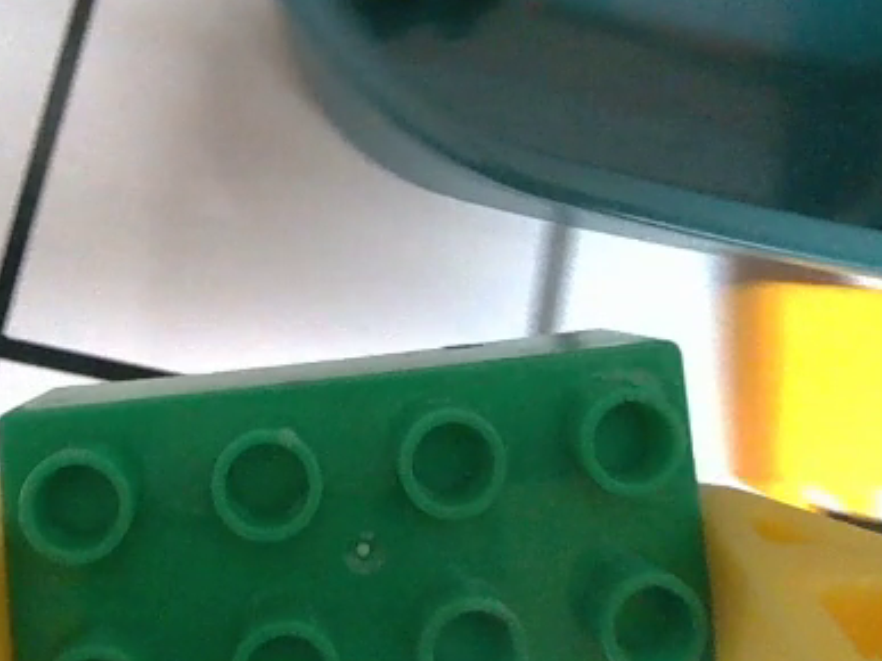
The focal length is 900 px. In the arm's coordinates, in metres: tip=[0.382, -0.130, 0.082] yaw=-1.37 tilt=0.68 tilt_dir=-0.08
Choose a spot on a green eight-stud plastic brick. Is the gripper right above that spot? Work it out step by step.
Green eight-stud plastic brick: pixel (352, 568)
Spot straight below the gripper: (355, 536)
Gap right in the image ≈ -0.005 m
Gap up in the image ≈ 0.001 m
Image right, in the arm's axes = (cos(yaw), sin(yaw)) = (cos(-1.37), sin(-1.37)) = (0.199, -0.980)
Image up, in the arm's axes = (-sin(yaw), cos(yaw)) = (0.980, 0.199)
Move = gap right * image right + gap up * image up = -0.005 * (0.199, -0.980) + 0.001 * (0.980, 0.199) = (0.000, 0.005) m
New position = tip + move = (0.382, -0.130) + (0.000, 0.005) = (0.382, -0.125) m
Distance to move = sqrt(0.000^2 + 0.005^2) = 0.005 m
Lined up (within 0.02 m)? 0.005 < 0.02, so yes
